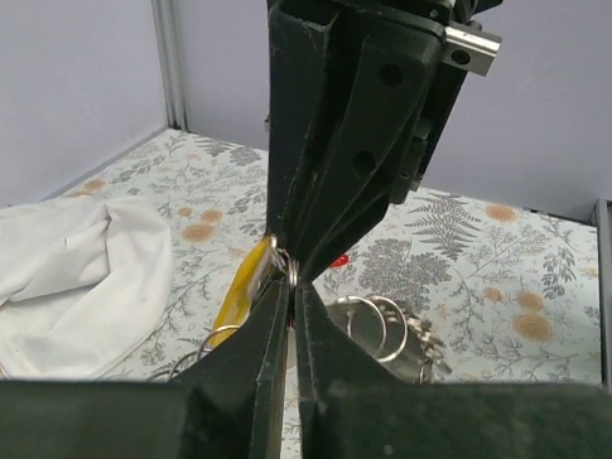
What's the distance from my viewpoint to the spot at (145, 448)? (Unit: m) The distance from the camera to the spot at (145, 448) is 0.032 metres.
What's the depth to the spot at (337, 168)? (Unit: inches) Seen from the camera, the spot at (337, 168) lies at a depth of 6.8 inches.
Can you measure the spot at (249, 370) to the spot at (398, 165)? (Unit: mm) The Euclidean distance from the spot at (249, 370) to the spot at (398, 165) measures 124 millimetres.
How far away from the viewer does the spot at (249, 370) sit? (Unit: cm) The distance from the camera to the spot at (249, 370) is 8.3 centimetres.
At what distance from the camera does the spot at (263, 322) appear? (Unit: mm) The distance from the camera to the spot at (263, 322) is 110 millimetres.
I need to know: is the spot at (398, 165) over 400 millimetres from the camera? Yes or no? No.
